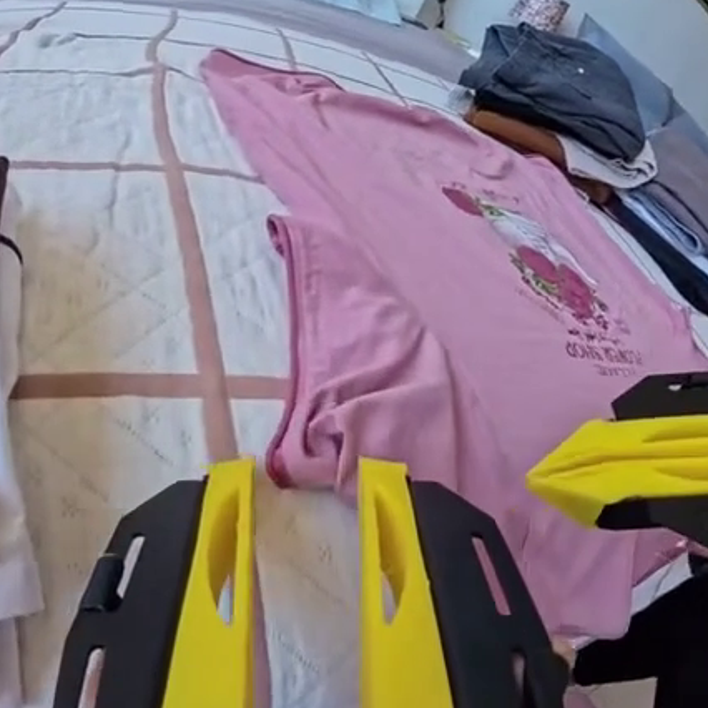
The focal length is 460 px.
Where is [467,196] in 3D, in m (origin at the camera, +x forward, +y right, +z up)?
(0.519, 0.129, 0.180)

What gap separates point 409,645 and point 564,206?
78.3 cm

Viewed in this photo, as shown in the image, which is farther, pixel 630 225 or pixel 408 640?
pixel 630 225

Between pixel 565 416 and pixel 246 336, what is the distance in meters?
0.234

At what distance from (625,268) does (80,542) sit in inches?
29.21

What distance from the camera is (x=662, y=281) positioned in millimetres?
792

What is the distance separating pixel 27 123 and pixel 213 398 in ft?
1.077

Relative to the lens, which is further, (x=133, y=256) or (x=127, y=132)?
(x=127, y=132)

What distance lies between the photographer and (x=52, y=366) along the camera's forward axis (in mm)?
183

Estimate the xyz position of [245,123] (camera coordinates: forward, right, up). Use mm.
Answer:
(430, -98, 230)

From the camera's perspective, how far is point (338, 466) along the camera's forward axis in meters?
0.206

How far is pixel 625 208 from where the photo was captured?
0.864m

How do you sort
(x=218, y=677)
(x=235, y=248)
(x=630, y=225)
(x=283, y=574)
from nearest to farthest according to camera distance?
(x=218, y=677) → (x=283, y=574) → (x=235, y=248) → (x=630, y=225)

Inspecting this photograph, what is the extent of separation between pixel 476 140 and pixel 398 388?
23.93 inches

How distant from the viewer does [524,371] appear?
0.335 m

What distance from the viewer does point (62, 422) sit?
169 mm

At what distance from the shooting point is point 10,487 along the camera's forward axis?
0.370 feet

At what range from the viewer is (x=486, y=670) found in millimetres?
63

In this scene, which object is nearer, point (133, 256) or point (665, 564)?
point (133, 256)

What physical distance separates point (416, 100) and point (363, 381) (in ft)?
2.433

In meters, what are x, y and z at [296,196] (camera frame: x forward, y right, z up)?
(0.364, -0.042, 0.125)

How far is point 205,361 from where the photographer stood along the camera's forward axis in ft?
0.719

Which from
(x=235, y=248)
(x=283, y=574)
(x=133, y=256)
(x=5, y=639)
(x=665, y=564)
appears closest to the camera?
(x=5, y=639)
